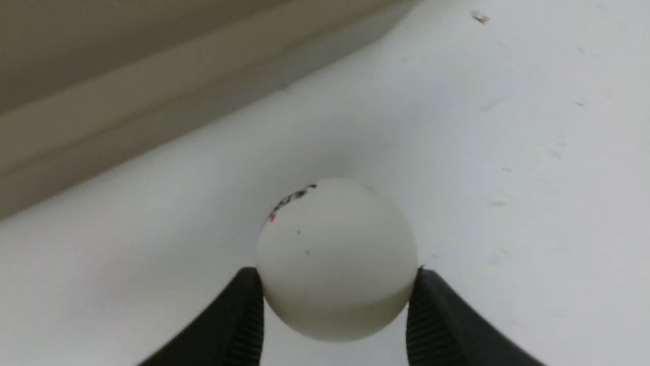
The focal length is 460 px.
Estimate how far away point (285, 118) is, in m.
0.224
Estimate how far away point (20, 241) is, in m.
0.173
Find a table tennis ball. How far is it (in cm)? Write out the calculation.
Location: (337, 249)
Edges: (301, 190), (373, 333)
Size in pixels = √((373 − 301)² + (333 − 190)²) = 160 px
True size ≈ 4.5 cm
Depth = focal length × true size ÷ size in pixels = 460 × 4.5 ÷ 160 = 12.9 cm
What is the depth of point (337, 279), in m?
0.122
